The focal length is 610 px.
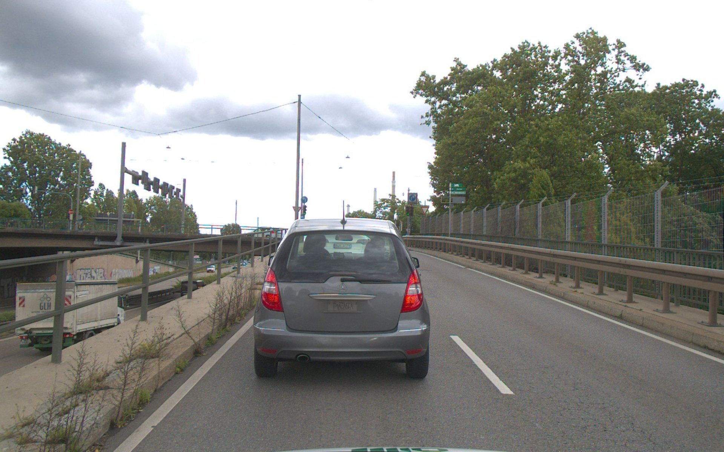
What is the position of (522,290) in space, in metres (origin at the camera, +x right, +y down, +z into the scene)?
(3.72, 1.57, 14.67)

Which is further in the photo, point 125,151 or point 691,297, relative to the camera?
point 125,151

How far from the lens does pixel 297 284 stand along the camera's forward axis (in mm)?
5737

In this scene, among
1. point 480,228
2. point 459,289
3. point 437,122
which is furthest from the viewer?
point 437,122

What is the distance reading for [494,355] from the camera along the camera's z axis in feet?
24.2

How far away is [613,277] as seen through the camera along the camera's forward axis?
14.1 meters

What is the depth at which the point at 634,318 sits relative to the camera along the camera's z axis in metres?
10.2

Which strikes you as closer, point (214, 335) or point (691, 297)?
point (214, 335)

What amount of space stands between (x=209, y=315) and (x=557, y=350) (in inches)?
192

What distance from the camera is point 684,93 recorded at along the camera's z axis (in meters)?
61.4

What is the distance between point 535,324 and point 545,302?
2965 millimetres

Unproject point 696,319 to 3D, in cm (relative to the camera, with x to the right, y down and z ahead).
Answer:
(508, 144, 942)

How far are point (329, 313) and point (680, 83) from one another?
6314cm

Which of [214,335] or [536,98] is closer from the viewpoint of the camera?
[214,335]

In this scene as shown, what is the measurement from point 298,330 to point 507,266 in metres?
16.1

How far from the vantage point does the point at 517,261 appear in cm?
2139

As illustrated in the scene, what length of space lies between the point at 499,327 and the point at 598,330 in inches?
60.0

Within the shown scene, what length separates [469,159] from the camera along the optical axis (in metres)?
38.2

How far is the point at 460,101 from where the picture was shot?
134ft

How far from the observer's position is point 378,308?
5752 millimetres

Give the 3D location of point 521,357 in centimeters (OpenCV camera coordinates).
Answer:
(184, 154, 729)

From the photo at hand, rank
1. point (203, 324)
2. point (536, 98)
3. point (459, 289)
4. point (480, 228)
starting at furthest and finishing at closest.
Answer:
point (536, 98), point (480, 228), point (459, 289), point (203, 324)

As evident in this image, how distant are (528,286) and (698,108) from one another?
52575 millimetres
